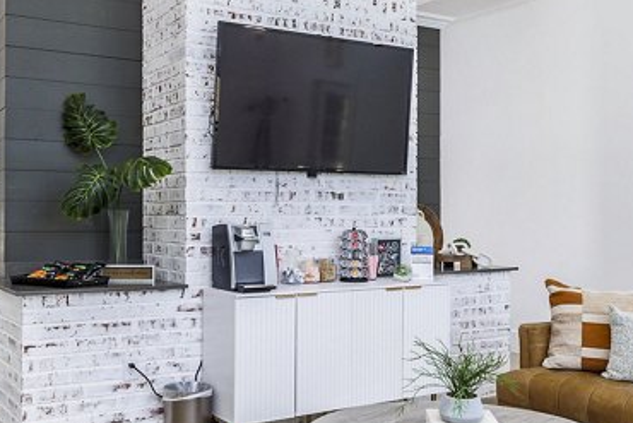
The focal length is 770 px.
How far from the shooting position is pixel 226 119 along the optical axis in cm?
417

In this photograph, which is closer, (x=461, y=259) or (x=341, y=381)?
(x=341, y=381)

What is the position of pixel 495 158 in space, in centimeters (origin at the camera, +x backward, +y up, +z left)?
(-690, 47, -159)

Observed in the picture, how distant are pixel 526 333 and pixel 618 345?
1.80 ft

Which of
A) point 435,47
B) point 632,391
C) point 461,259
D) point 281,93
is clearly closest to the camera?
point 632,391

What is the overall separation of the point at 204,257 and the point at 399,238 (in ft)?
4.49

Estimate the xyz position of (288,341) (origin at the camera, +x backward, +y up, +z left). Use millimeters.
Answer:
(-3988, -678, 148)

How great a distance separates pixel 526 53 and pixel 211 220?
3.63 meters

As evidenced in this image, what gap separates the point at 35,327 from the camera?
3680 mm

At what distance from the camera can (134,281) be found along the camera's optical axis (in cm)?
404

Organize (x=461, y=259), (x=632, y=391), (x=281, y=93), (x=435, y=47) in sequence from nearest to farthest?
(x=632, y=391), (x=281, y=93), (x=461, y=259), (x=435, y=47)

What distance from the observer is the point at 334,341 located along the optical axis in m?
4.15

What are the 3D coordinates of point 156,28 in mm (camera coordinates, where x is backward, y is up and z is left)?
(-4552, 1091, 954)

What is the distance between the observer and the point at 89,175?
14.1ft

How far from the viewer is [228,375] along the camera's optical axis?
389cm

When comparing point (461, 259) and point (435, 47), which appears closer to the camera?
point (461, 259)

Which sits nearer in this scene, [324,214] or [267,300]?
[267,300]

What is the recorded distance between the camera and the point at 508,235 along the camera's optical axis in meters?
6.74

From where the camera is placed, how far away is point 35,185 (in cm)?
458

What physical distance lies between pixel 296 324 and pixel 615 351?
1.61 metres

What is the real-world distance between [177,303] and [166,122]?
1.06m

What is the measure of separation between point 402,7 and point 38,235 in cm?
270

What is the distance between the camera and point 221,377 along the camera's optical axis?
3968mm
